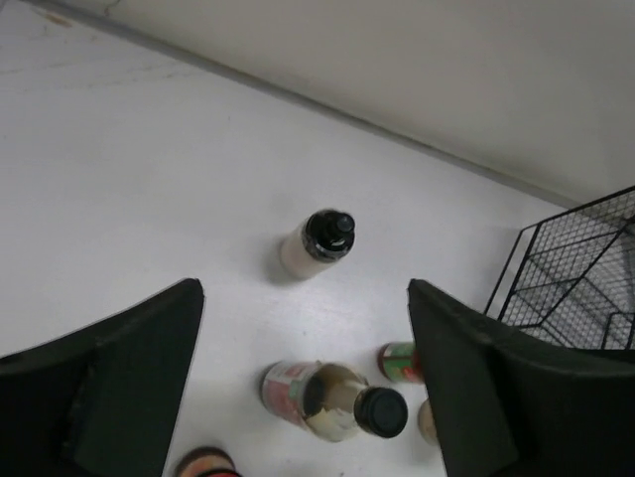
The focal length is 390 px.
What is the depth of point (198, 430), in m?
0.42
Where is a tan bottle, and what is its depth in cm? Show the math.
Pixel: (324, 397)
Endpoints: (317, 435), (351, 368)
Size in pixels = √((351 − 317)² + (435 − 368)²) = 75 px
Actual size ≈ 5.8 cm
Distance = focal length × actual size ÷ size in pixels = 390 × 5.8 ÷ 75 = 30.2 cm
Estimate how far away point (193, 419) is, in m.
0.43
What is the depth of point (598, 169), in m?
0.68
